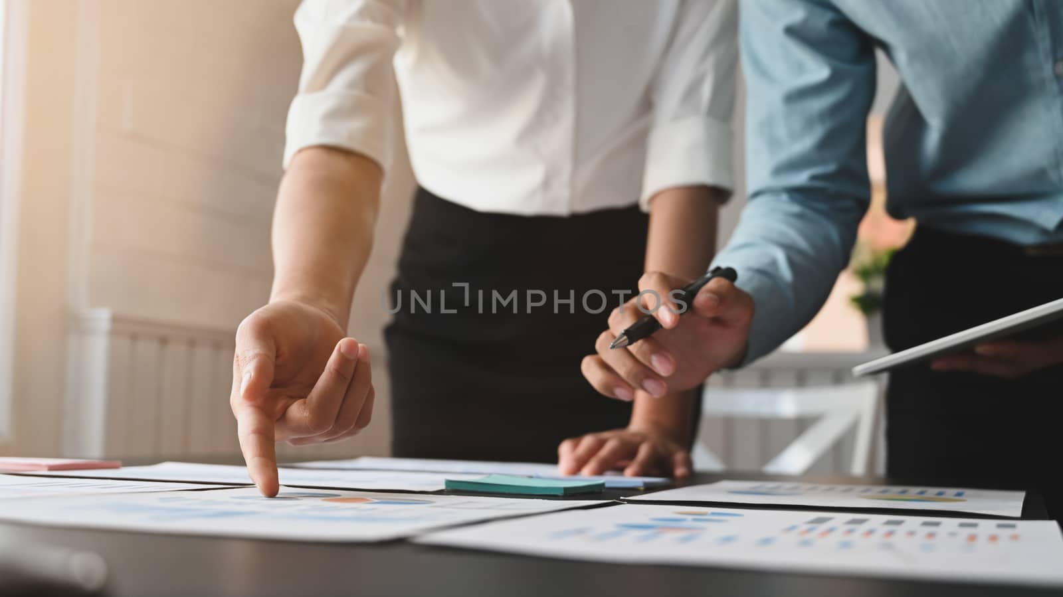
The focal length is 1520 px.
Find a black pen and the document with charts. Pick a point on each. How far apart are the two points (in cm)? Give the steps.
Black pen: at (685, 297), depth ~ 120.3 cm
Document with charts: at (286, 475), depth ~ 121.8 cm
Offset across the image ~ 34.9 cm
Depth offset = 121.8 - 120.3 = 1.5 cm
Distance = sqrt(offset across the image**2 + depth offset**2) = sqrt(34.9**2 + 1.5**2) = 34.9 cm
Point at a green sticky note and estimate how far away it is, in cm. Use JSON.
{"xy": [525, 485], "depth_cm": 103.9}
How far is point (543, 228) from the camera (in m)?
1.693
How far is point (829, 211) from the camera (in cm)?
147.0
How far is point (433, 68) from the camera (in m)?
1.680
